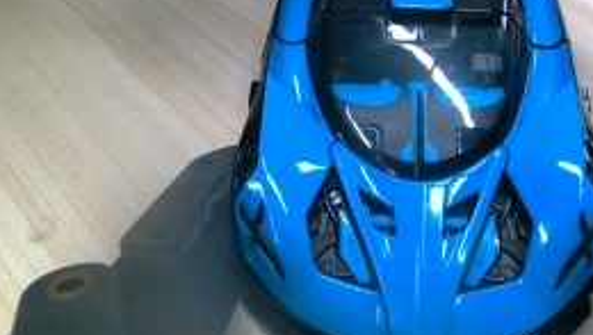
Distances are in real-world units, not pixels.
Query: Kindly provide the distance between the point at [372, 283] and the point at [329, 235].
Result: 1.1 cm.
Query: Please tell me the depth of the point at [388, 240] as seen from the camera.
(A) 8.2 cm (B) 4.5 cm
Result: A
Query: Which one's further back, the point at [372, 283] or the point at [117, 203]?
(A) the point at [117, 203] (B) the point at [372, 283]
Result: A
Query: what is distance of the point at [329, 235] to the camera
(A) 25.1 cm (B) 4.7 cm (C) 8.3 cm (D) 14.4 cm
Result: C
Query: does the point at [229, 229] exceed 6 cm in distance from the camera
(A) Yes (B) No
Result: A
Query: Along the viewing direction, how far away is the point at [375, 286]?
(A) 8.1 cm (B) 53.3 cm (C) 15.2 cm (D) 28.4 cm
Result: A
Query: Looking at this photo, what's the depth of the point at [518, 329]?
(A) 4.5 cm (B) 2.6 cm (C) 7.7 cm
Result: C
